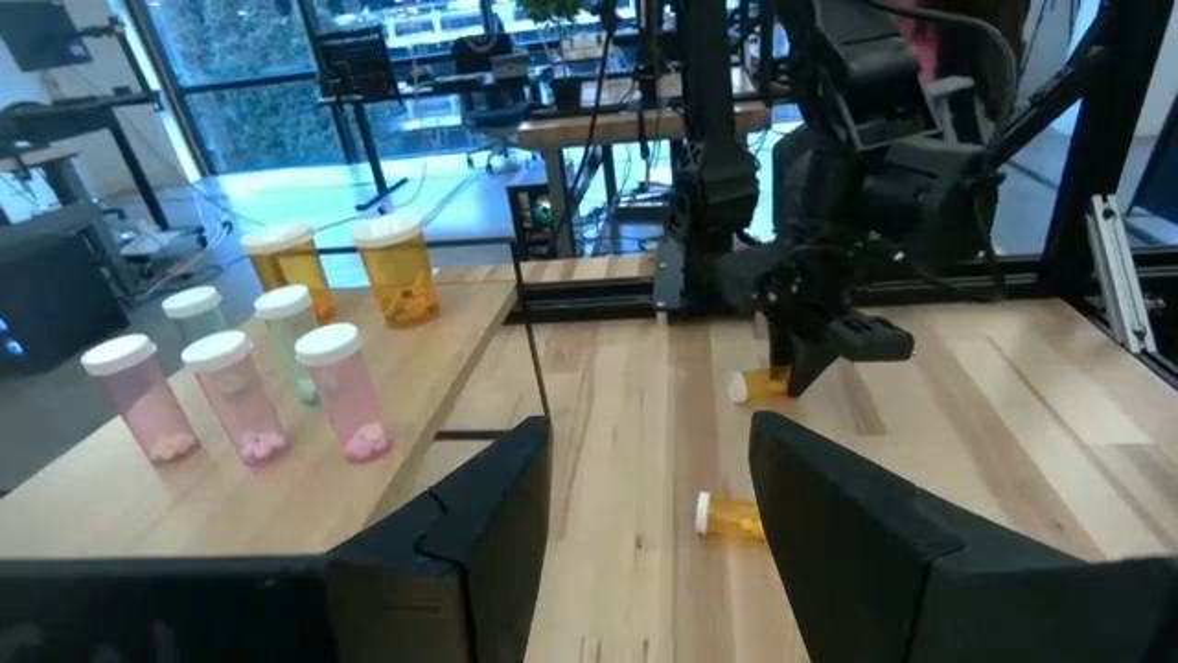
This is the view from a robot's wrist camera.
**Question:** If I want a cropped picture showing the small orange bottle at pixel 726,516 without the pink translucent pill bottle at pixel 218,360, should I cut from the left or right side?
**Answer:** Left

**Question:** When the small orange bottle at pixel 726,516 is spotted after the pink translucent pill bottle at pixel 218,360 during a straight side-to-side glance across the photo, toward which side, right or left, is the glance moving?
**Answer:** Right

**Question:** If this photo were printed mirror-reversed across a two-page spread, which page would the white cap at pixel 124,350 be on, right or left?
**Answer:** Right

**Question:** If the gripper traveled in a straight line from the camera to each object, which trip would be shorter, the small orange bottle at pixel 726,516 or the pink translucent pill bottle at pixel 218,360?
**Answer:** The pink translucent pill bottle

